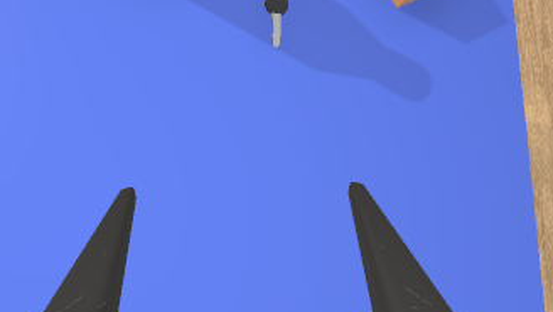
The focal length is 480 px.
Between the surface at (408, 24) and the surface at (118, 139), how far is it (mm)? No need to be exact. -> 251 mm
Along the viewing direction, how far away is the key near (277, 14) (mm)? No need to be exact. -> 362 mm
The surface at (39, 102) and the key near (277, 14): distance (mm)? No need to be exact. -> 184 mm
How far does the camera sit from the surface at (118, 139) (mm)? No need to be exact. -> 312 mm
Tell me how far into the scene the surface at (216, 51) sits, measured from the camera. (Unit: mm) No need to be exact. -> 344 mm
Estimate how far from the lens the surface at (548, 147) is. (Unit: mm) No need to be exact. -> 1202 mm
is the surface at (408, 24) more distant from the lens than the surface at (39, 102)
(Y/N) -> Y
